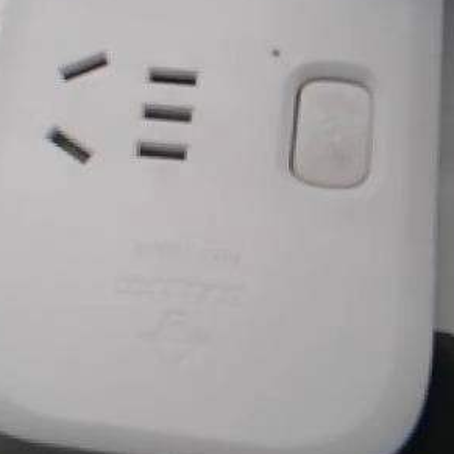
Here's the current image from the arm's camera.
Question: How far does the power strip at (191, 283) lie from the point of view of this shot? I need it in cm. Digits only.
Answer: 10.0

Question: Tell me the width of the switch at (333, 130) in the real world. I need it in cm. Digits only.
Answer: 1.1

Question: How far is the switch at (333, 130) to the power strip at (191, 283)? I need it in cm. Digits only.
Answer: 3.0

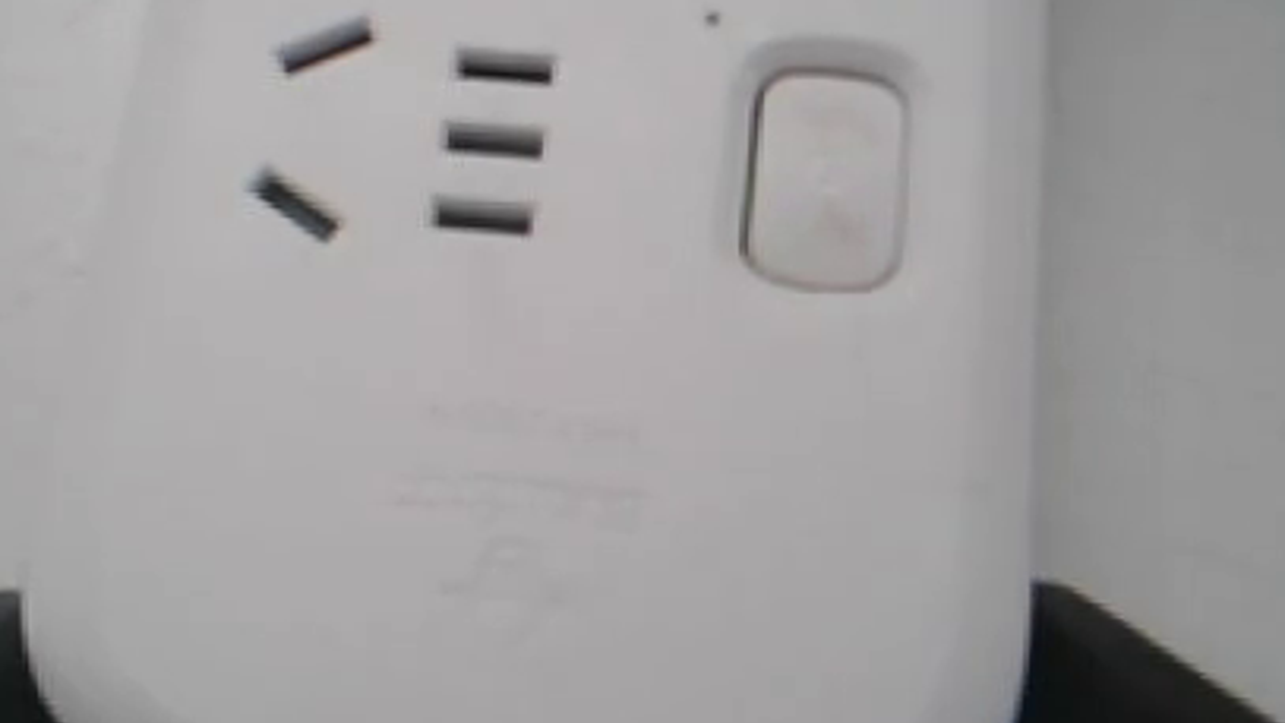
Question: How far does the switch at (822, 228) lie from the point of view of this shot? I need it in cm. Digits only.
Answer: 10.6

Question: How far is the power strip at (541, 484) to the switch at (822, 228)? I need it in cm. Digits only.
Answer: 2.6

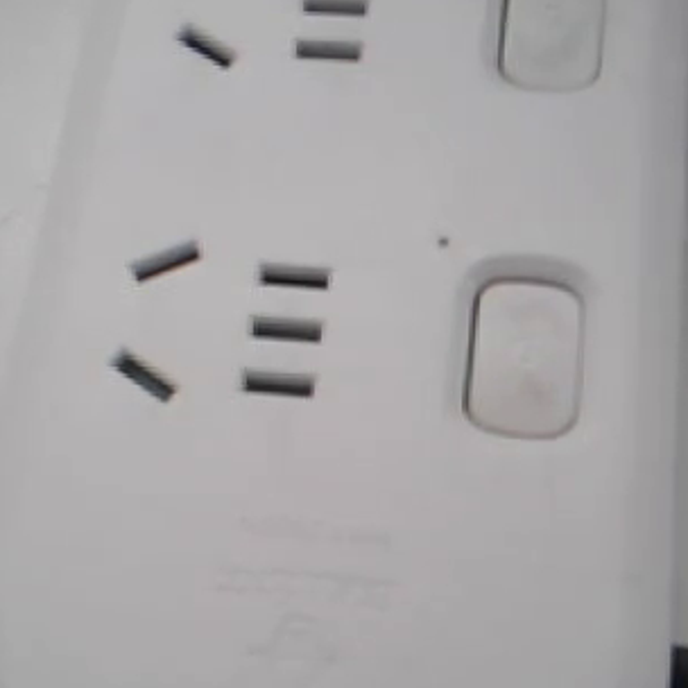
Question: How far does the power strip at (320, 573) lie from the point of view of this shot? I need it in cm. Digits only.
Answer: 9.9

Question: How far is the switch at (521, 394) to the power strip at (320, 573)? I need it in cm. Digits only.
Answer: 2.6

